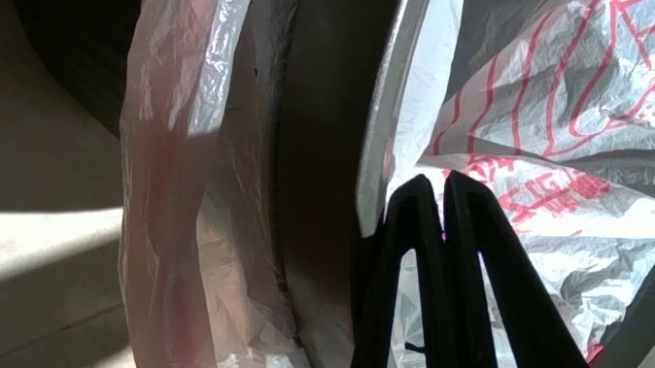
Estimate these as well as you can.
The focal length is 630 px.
the point at x=72, y=282 range from camera = 15.4 inches.
foreground pick, the point at x=284, y=174 vs the point at x=46, y=187 = The point at x=284, y=174.
sensor-to-point at x=318, y=203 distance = 4.4 inches.
